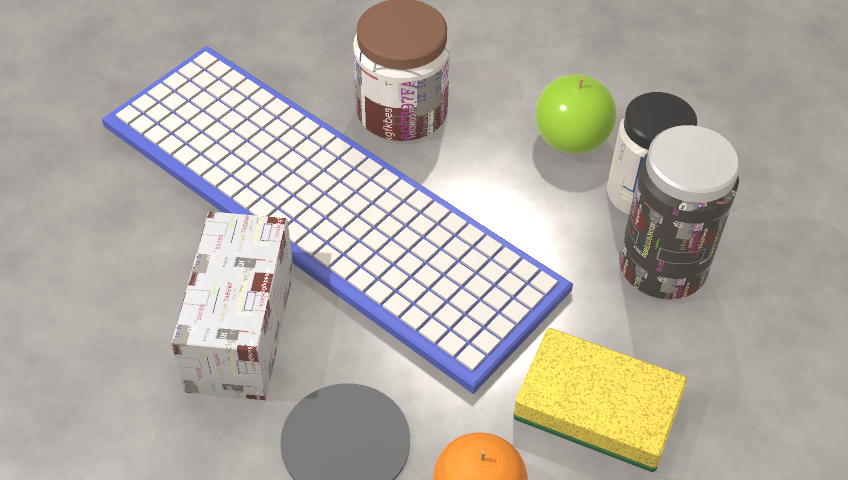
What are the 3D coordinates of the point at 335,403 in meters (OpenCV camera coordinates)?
(-0.068, 0.125, 0.896)

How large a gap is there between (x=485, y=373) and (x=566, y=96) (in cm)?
26.7

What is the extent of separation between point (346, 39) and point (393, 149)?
15.4 centimetres

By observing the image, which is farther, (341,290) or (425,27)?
(425,27)

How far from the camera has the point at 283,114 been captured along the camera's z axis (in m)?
1.067

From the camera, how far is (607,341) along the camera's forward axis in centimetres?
93.9

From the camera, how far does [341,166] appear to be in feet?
3.375

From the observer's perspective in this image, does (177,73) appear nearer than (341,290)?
No

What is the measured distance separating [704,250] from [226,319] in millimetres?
371

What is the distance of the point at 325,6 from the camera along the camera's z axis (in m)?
1.185

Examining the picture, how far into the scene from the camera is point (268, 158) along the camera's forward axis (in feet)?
3.389

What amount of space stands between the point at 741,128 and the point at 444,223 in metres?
0.307

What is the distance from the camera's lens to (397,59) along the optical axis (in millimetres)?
990

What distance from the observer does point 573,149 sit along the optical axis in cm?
103.6

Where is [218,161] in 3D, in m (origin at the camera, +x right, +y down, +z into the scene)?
(-0.181, -0.069, 1.032)

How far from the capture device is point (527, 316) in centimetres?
93.6

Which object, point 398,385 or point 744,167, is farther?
point 744,167

